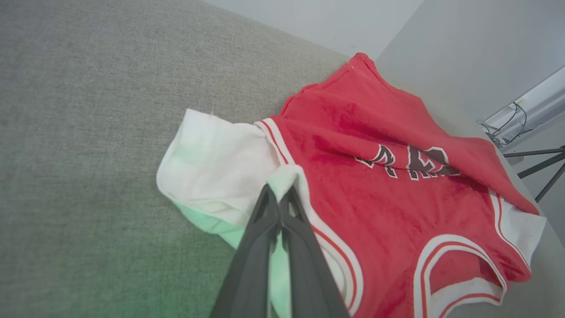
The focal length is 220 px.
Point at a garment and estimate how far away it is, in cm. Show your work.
Position in the image: (430, 235)
Edge pixels: (329, 78), (470, 302)
Apparent size = √((470 - 329)² + (302 - 78)²) = 265 px
Real size ≈ 23.7 cm
Distance from the camera = focal length · real size / apparent size = 220 · 23.7 / 265 = 19.7 cm
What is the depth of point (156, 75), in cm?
15.6
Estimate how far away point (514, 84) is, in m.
0.962
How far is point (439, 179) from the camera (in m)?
0.232
